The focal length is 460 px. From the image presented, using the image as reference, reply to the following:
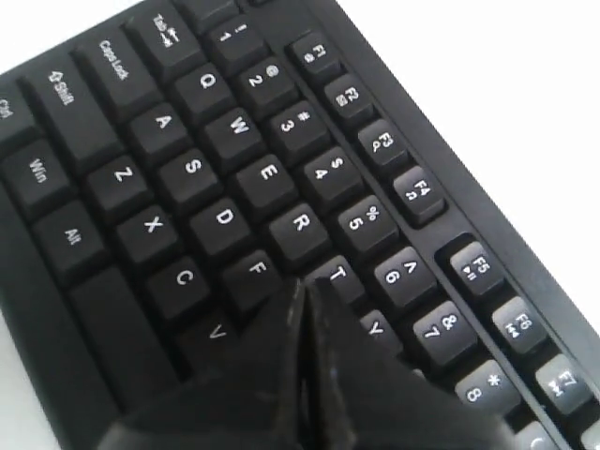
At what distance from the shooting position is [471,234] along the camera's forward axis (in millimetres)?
143

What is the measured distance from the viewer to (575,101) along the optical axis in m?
0.183

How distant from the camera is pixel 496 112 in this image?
181 millimetres

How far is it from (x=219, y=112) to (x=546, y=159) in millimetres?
122

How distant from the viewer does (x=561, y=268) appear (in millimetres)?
165

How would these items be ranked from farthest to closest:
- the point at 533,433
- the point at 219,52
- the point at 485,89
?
the point at 485,89
the point at 219,52
the point at 533,433

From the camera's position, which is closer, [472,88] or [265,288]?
[265,288]

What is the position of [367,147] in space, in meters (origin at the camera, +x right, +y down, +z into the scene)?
(0.022, -0.018, 0.147)

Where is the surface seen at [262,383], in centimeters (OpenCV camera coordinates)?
(-0.5, 2.6, 6.7)

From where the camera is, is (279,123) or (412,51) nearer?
(279,123)

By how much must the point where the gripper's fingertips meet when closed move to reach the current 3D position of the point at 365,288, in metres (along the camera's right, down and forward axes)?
(0.018, -0.009, 0.019)

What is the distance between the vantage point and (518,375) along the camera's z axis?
132 mm

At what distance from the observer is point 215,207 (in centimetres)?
14.1

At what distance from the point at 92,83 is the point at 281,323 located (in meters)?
0.112

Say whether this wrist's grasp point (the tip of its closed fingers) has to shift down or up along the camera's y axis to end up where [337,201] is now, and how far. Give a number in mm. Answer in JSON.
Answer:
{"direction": "up", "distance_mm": 35}

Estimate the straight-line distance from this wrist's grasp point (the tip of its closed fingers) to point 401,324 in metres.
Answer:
0.032

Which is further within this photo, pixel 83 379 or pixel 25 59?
pixel 25 59

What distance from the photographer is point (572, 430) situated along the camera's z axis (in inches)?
5.03

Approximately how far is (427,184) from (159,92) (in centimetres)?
9.1

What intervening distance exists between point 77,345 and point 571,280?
16.2cm

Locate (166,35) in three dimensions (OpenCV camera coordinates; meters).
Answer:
(-0.045, -0.057, 0.157)

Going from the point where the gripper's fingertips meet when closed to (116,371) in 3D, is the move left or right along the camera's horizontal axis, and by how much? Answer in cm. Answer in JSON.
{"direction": "left", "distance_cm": 5.3}

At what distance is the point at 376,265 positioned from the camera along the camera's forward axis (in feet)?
0.452

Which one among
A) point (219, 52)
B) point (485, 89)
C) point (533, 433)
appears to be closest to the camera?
point (533, 433)

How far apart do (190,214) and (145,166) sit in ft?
0.071

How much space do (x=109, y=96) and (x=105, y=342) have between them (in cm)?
7.7

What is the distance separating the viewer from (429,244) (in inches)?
5.62
